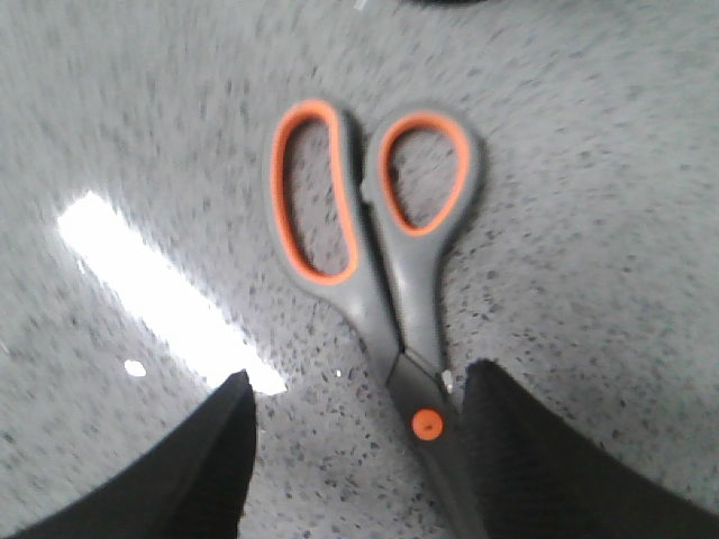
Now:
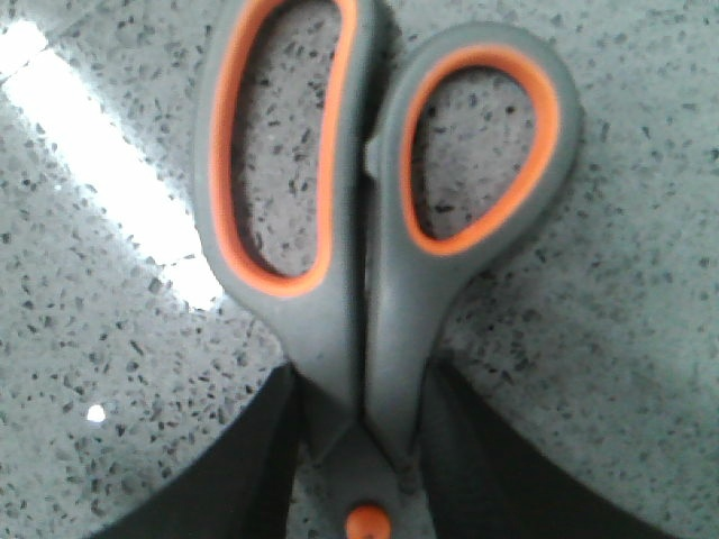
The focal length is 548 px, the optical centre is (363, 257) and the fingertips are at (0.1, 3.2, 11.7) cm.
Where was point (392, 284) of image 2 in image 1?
[398, 259]
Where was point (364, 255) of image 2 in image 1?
[376, 248]
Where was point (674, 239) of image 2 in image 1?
[574, 211]
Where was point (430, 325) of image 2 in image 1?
[428, 277]
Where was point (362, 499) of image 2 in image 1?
[418, 405]
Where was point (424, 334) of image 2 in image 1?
[426, 284]
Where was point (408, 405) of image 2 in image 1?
[431, 333]
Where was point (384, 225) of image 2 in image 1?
[384, 225]
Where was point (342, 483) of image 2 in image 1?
[402, 397]
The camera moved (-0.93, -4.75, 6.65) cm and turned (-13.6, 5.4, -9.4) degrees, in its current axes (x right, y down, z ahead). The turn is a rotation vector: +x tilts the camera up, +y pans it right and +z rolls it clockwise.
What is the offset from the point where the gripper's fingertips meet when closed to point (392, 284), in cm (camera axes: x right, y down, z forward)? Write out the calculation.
In image 1: (398, 259)
Lens distortion: small
Corrected for the turn = (398, 259) rotated by (13.6, -5.4, 9.4) degrees = (357, 129)
Disparity in y = 129 − 284 = -155 px
Pixels from centre = 129 − 257 = -128 px
Depth = (focal length × move down − pixels from centre × move ahead) / disparity = (548 × (-4.75) − (-128) × 6.65) / (-155) = (-2603 − (-851.2)) / (-155) = -1751.8 / (-155) = 11.3 cm
Right of the camera = (x − centre x) × depth / focal length = (392 − 363) × 11.3 / 548 = 0.6 cm
Down from the camera = (y − centre y) × depth / focal length = (284 − 257) × 11.3 / 548 = 0.6 cm
From the fingertips = (right, down, depth) − fingertips = (0.6, 0.6, 11.3) − (0.1, 3.2, 11.7) = (0.5, -2.6, -0.4) cm
Between the fingers? no
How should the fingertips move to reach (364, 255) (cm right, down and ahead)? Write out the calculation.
In image 1: (376, 248)
Lens distortion: small
Corrected for the turn = (376, 248) rotated by (13.6, -5.4, 9.4) degrees = (336, 113)
Disparity in y = 113 − 255 = -142 px
Pixels from centre = 113 − 257 = -144 px
Depth = (focal length × move down − pixels from centre × move ahead) / disparity = (548 × (-4.75) − (-144) × 6.65) / (-142) = (-2603 − (-957.6)) / (-142) = -1645.4 / (-142) = 11.6 cm
Right of the camera = (x − centre x) × depth / focal length = (364 − 363) × 11.6 / 548 = 0.0 cm
Down from the camera = (y − centre y) × depth / focal length = (255 − 257) × 11.6 / 548 = 0.0 cm
From the fingertips = (right, down, depth) − fingertips = (0.0, 0.0, 11.6) − (0.1, 3.2, 11.7) = (-0.1, -3.2, -0.1) cm
Between the fingers? no
